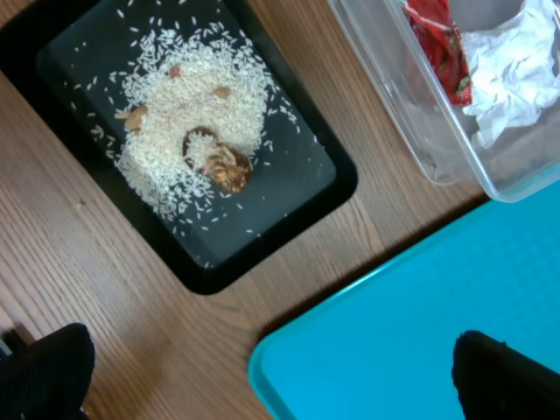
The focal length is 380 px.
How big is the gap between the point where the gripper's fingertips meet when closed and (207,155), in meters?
0.266

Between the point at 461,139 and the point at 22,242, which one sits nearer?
the point at 461,139

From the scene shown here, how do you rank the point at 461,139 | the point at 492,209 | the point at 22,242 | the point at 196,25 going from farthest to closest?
1. the point at 492,209
2. the point at 22,242
3. the point at 196,25
4. the point at 461,139

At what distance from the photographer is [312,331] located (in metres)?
0.399

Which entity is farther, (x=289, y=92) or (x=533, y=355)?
(x=533, y=355)

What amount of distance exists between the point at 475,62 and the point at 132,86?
0.984 feet

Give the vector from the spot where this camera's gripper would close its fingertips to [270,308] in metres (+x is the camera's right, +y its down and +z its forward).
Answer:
(-0.009, 0.068, 0.296)

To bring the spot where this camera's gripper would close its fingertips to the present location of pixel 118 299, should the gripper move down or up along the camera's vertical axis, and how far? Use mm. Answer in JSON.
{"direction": "down", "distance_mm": 55}

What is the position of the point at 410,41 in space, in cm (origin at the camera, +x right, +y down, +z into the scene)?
(8.6, -11.1, 25.0)

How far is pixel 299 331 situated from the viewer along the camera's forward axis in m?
0.398

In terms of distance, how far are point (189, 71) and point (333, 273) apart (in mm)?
237

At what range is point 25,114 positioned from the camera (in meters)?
0.330

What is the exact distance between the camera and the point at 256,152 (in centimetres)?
35.5

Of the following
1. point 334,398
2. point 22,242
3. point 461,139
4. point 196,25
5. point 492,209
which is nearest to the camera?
point 461,139

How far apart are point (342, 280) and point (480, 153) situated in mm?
182

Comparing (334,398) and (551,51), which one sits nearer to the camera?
(551,51)

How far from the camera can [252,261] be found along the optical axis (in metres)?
0.368

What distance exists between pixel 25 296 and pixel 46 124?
0.172 metres

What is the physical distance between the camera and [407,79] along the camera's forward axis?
339 millimetres

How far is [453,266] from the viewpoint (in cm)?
39.8

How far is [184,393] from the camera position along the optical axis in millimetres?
403

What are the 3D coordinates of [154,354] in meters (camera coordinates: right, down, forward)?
(-0.130, 0.150, 0.390)

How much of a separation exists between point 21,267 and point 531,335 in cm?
54.3

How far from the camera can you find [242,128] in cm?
34.6

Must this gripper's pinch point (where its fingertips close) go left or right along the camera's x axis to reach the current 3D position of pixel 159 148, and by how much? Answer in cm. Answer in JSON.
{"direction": "left", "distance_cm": 10.8}

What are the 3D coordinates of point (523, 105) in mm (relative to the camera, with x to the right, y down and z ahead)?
(220, -94, 342)

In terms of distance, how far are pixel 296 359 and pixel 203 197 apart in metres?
0.200
